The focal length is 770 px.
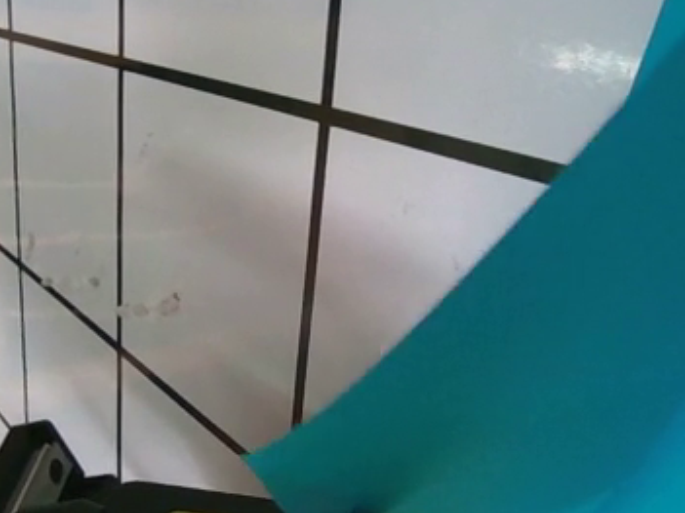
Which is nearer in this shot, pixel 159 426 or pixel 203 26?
pixel 203 26

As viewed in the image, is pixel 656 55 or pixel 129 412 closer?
pixel 656 55

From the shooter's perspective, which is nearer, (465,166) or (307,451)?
(307,451)

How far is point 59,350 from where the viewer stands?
0.319m

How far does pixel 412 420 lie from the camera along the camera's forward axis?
8.6 cm

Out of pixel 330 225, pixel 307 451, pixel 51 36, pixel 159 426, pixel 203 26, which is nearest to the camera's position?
pixel 307 451

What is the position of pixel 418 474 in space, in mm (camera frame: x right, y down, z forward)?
(9, 25, 89)

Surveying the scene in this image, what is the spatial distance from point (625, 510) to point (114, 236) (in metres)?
0.190

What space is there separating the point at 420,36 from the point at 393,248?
4.3 cm

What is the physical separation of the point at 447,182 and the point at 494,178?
11 mm

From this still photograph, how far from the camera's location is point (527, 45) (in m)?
0.133

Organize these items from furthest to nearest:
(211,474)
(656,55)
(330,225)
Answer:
(211,474), (330,225), (656,55)

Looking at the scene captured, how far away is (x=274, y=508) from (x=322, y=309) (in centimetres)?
4.7

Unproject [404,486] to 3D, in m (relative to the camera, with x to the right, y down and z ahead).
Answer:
(0.007, 0.027, 0.090)

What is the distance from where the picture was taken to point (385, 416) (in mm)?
86

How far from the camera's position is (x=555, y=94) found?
0.428ft

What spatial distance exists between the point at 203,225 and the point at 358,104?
0.072 m

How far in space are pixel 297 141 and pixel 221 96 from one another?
33 millimetres

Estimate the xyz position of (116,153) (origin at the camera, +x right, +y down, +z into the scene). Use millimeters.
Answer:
(-76, -34, 253)

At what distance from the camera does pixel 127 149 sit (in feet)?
0.808

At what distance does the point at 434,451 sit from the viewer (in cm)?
8.8

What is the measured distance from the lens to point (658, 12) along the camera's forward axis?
116 millimetres

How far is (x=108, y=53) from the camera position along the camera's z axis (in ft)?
0.812
